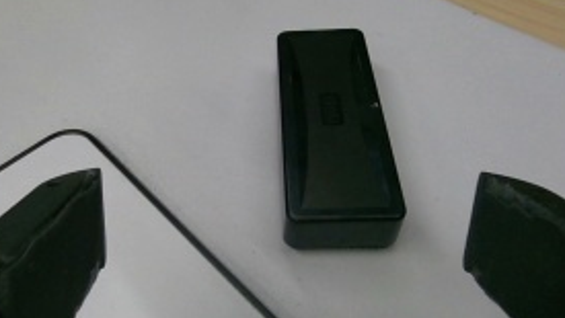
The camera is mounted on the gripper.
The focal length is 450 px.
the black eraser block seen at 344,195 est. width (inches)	1.9
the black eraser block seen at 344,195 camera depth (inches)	7.4
